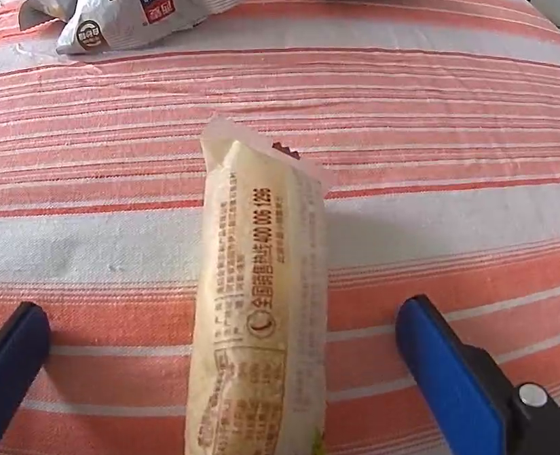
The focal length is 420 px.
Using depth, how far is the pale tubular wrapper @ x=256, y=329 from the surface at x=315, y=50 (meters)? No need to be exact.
0.14 meters.

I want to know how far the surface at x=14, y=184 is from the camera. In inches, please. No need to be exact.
5 inches.

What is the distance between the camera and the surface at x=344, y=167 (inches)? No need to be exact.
6 inches.

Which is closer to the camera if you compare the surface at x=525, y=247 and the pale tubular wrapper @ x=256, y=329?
The pale tubular wrapper @ x=256, y=329.

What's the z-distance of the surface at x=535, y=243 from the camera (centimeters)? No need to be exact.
14 centimeters.

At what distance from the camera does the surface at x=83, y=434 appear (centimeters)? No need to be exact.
9 centimeters.

